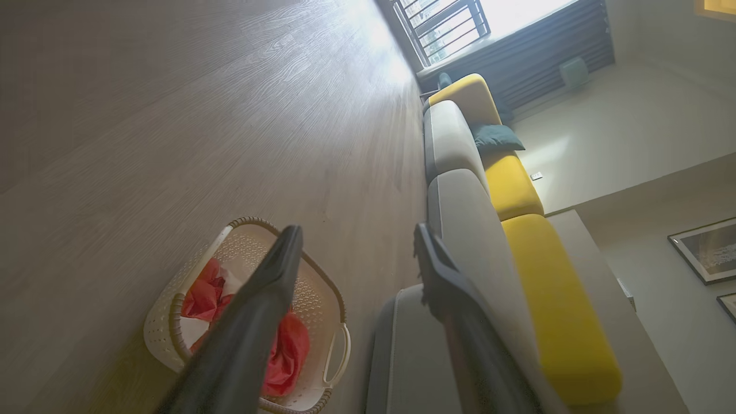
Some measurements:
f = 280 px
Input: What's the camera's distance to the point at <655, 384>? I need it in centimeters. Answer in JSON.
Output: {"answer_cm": 122.1}
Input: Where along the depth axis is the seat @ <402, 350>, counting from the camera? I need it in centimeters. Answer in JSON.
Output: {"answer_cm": 69.7}
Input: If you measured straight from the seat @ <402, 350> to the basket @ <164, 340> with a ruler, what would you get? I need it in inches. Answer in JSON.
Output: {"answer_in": 21.0}
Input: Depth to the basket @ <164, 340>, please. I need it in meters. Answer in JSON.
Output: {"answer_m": 0.336}
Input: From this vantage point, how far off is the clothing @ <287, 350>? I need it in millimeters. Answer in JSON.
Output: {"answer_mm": 469}
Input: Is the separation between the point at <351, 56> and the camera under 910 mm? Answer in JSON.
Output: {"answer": false}
